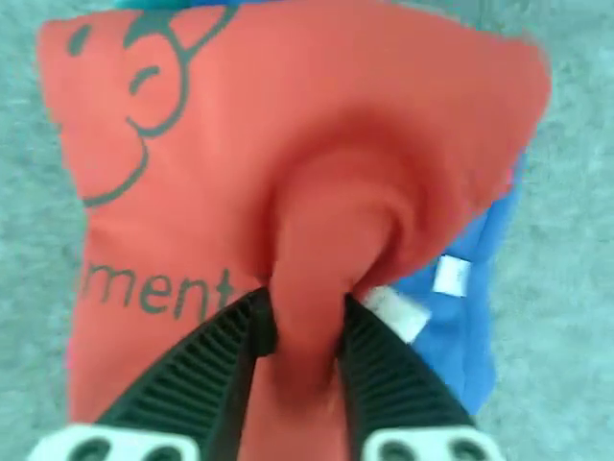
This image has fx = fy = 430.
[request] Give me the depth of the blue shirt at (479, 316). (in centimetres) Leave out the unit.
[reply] 20.5
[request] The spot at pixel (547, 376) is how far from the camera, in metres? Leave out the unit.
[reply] 0.238
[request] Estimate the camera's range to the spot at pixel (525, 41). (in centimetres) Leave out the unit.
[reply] 20.0
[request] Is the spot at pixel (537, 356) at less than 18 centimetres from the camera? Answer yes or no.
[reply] No
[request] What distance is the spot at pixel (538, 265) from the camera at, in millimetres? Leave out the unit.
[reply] 224
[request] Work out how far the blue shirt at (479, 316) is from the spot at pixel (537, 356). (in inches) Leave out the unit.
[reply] 2.3
